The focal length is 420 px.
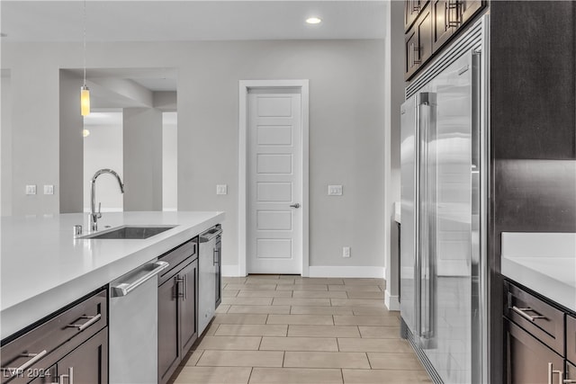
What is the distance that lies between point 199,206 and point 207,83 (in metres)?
1.50

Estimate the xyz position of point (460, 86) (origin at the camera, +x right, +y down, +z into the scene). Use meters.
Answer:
(0.76, -0.46, 1.83)

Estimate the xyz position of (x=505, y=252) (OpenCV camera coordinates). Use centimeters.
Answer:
(85, 24, 162)

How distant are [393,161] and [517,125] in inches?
87.1

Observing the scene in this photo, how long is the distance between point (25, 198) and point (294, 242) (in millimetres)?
3411

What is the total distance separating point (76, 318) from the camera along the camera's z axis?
1.28m

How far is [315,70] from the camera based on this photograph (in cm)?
498

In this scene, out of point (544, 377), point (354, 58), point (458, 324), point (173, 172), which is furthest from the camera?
point (173, 172)

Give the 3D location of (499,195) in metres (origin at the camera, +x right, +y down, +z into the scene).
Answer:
(0.83, 0.01, 1.63)

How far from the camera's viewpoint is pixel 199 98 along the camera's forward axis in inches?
199

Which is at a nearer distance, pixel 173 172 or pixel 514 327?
pixel 514 327

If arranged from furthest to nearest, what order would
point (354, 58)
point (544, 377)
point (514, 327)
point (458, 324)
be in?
point (354, 58), point (458, 324), point (514, 327), point (544, 377)

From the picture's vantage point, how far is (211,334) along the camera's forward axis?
318cm

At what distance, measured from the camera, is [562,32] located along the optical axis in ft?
5.49

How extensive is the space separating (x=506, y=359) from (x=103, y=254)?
5.28 ft

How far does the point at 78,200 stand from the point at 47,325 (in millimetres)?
4914

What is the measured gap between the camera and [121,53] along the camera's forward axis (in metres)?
5.06

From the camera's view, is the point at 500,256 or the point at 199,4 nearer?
the point at 500,256

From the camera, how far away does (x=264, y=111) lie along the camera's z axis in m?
5.12

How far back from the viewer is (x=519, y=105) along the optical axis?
64.9 inches

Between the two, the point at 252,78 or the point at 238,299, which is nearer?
the point at 238,299

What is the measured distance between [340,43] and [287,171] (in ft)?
5.43

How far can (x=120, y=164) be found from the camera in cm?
1286
